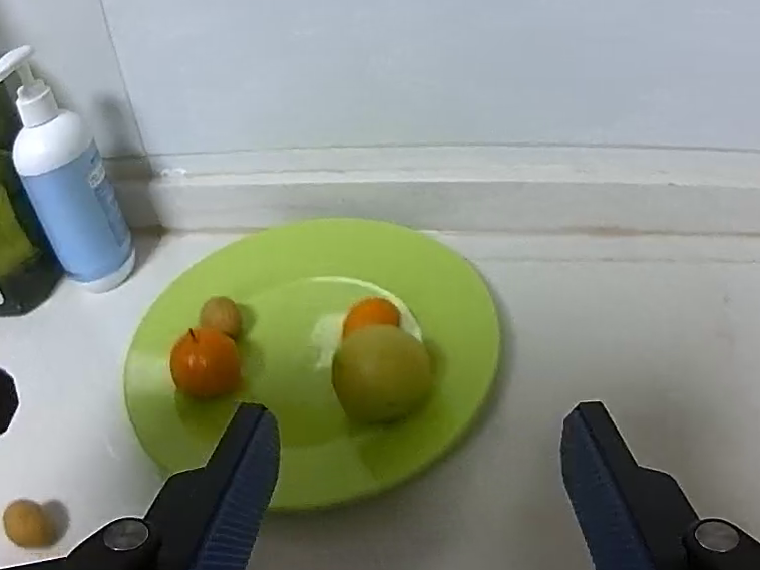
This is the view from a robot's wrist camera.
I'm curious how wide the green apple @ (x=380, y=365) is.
Roughly 5 centimetres.

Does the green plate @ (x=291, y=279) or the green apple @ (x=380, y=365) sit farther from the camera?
The green plate.

